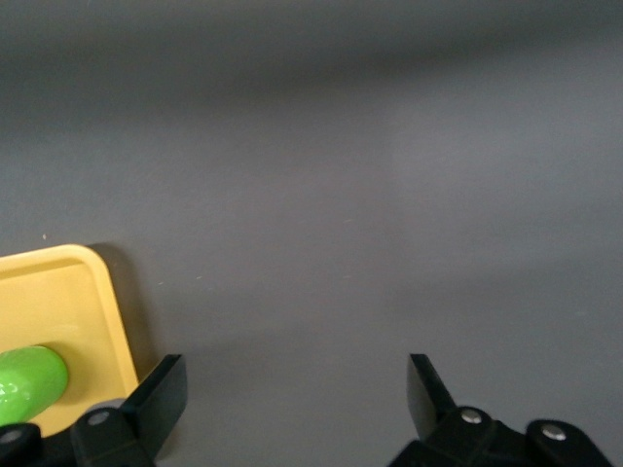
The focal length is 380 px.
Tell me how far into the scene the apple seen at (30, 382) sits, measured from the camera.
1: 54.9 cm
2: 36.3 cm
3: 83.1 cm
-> 2
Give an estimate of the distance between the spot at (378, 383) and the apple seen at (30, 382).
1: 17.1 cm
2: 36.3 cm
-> 2
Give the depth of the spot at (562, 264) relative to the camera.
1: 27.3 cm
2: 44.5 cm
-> 2
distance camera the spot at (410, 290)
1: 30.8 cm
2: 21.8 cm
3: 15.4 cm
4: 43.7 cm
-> 4
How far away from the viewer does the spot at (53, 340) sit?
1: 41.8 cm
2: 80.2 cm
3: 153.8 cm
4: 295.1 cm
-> 1
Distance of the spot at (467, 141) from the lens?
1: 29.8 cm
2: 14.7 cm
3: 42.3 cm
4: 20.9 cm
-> 3
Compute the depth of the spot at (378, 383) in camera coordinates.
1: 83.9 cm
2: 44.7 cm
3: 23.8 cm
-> 2
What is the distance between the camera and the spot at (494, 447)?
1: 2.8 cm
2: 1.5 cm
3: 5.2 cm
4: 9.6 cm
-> 4
